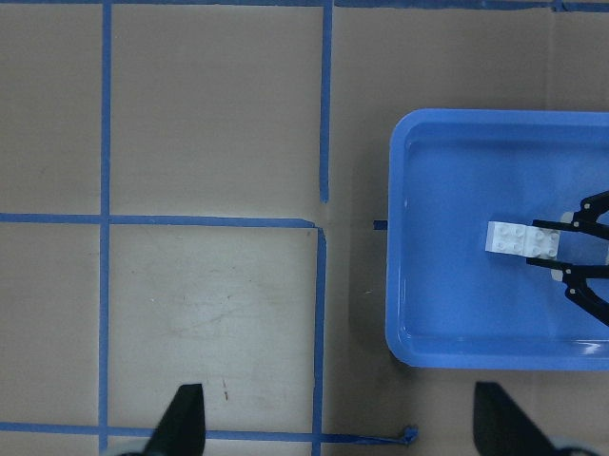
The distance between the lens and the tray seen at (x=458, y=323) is forty-eight centimetres.
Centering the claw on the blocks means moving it twenty centimetres to the right and one centimetre up.
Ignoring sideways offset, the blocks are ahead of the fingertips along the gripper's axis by thirty centimetres.
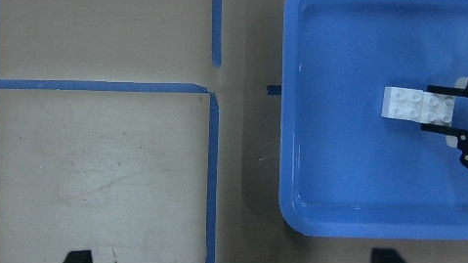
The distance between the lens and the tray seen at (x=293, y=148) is forty-five centimetres.
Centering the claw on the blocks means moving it twenty-one centimetres to the right and one centimetre up.
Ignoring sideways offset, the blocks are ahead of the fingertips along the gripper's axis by thirty centimetres.
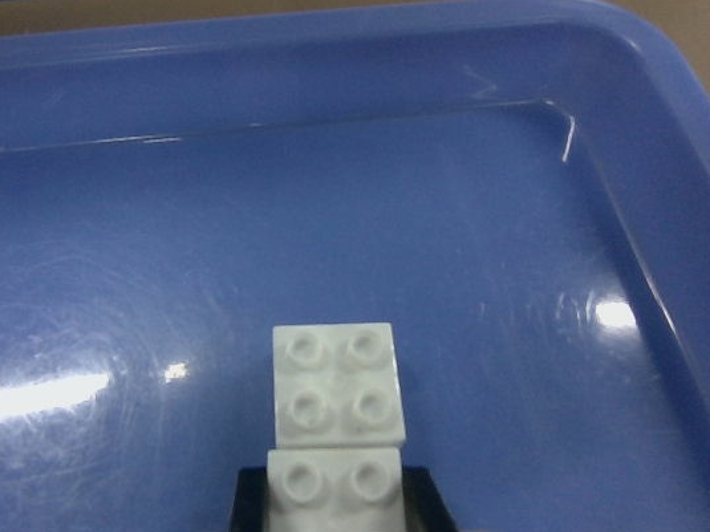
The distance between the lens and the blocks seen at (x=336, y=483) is fourteen centimetres.
